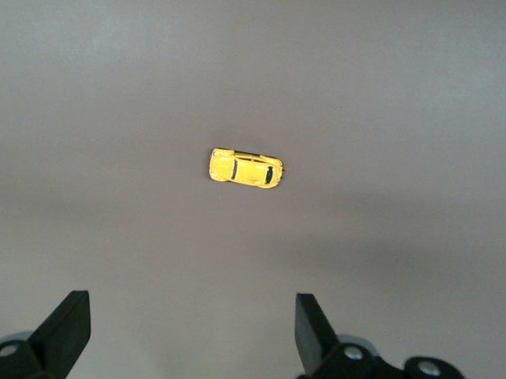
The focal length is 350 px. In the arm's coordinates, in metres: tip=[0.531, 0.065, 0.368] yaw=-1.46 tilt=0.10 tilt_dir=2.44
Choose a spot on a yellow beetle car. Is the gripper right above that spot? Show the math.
Yellow beetle car: pixel (235, 166)
Going straight down, the gripper lands at: (226, 170)
Offset right in the image ≈ 0.013 m
Offset up in the image ≈ 0.006 m
Image right, in the arm's axes = (cos(yaw), sin(yaw)) = (cos(-1.46), sin(-1.46)) = (0.111, -0.994)
Image up, in the arm's axes = (-sin(yaw), cos(yaw)) = (0.994, 0.111)
Move = offset right × image right + offset up × image up = 0.013 × (0.111, -0.994) + 0.006 × (0.994, 0.111) = (0.007, -0.012) m
New position = tip + move = (0.531, 0.065) + (0.007, -0.012) = (0.538, 0.053) m
Distance to move = √(0.007² + (-0.012)²) = 0.014 m
Lined up (within 0.02 m)? 0.014 < 0.02, so yes
